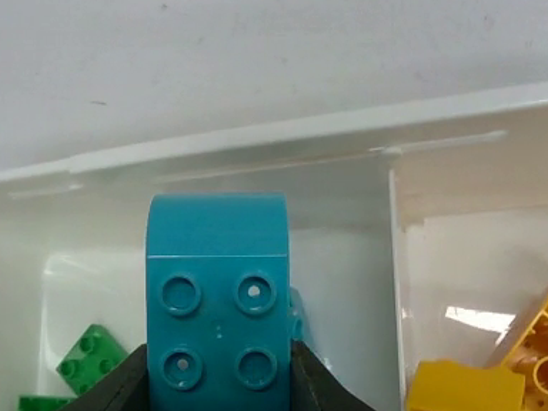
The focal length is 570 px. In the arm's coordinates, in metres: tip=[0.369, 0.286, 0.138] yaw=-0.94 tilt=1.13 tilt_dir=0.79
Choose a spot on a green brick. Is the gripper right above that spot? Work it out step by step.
Green brick: pixel (96, 353)
Spot straight below the gripper: (224, 355)
Offset right in the picture ≈ -0.107 m
Offset up in the picture ≈ 0.015 m
Picture right, in the arm's axes = (cos(yaw), sin(yaw)) = (cos(-0.94), sin(-0.94)) = (0.590, -0.808)
Picture up, in the arm's axes = (-sin(yaw), cos(yaw)) = (0.808, 0.590)
Move = offset right × picture right + offset up × picture up = -0.107 × (0.590, -0.808) + 0.015 × (0.808, 0.590) = (-0.051, 0.095) m
Target = tip + move = (0.369, 0.286) + (-0.051, 0.095) = (0.318, 0.381) m
Distance to move = √((-0.051)² + 0.095²) = 0.108 m
Lined up (within 0.02 m)? 0.108 ≥ 0.02, so no
